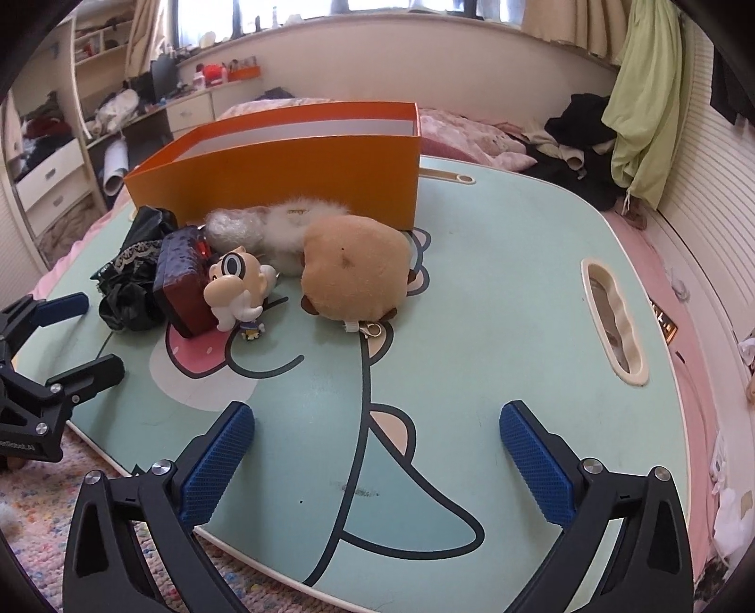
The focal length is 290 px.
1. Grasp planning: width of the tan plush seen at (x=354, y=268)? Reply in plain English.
Just about 1.9 inches.
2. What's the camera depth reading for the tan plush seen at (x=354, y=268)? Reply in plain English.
It's about 5.0 inches away.
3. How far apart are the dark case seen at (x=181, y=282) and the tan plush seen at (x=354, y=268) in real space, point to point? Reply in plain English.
That's roughly 3.3 inches.
